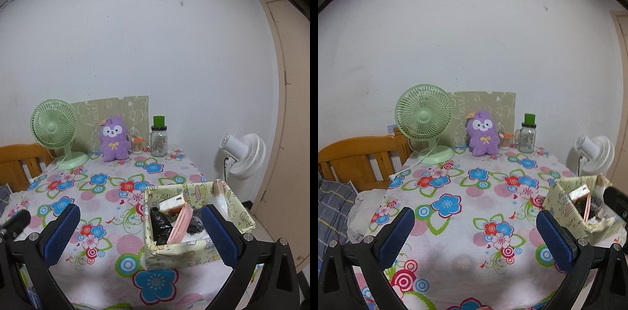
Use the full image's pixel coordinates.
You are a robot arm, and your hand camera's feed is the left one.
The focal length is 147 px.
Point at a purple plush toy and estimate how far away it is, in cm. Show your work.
Location: (115, 139)
Endpoints: (100, 140), (127, 137)
Span in pixels = √((127 - 100)² + (140 - 137)²) = 27 px
True span ≈ 13.0 cm
Distance = focal length · true span / span in pixels = 147 · 13.0 / 27 = 70.8 cm
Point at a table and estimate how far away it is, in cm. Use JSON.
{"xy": [103, 190], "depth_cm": 47.0}
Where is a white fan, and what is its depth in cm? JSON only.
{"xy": [244, 155], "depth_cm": 66.5}
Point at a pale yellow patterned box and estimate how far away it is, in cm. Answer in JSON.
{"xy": [196, 248], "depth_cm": 17.6}
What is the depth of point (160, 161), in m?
0.65
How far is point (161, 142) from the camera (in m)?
0.66
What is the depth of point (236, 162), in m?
0.71
